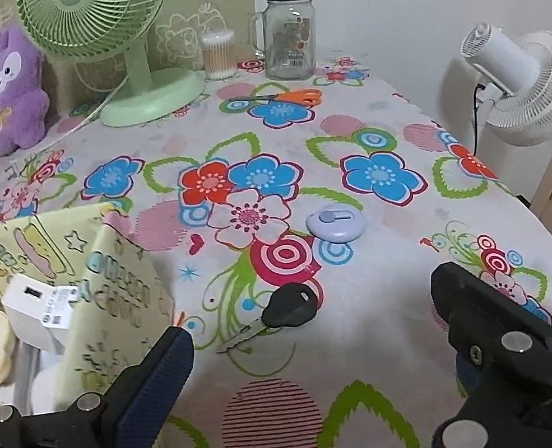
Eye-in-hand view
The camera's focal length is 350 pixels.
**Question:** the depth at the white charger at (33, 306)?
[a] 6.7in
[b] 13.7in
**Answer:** a

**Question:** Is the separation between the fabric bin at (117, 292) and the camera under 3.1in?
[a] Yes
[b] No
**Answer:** b

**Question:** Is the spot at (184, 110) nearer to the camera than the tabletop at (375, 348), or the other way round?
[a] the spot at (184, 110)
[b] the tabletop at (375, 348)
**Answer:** b

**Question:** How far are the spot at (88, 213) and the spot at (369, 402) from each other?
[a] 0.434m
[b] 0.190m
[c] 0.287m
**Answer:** b

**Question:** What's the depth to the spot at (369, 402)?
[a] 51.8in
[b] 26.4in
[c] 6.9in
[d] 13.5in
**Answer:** c

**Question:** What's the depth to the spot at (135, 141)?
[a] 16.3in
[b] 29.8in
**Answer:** a

